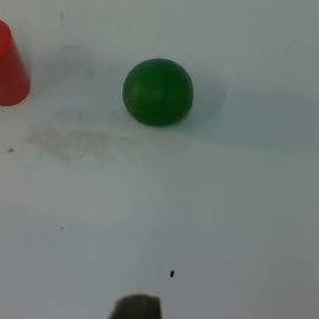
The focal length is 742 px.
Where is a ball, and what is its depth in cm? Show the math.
Pixel: (159, 93)
Endpoints: (122, 93), (192, 93)
Size in the image = 192 - 122 = 70 px
Physical size: about 4.3 cm
Depth = focal length * physical size / size in the image = 742 * 4.3 / 70 = 45.6 cm
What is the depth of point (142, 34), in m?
0.518
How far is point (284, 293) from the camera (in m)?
0.434
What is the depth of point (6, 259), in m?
0.443
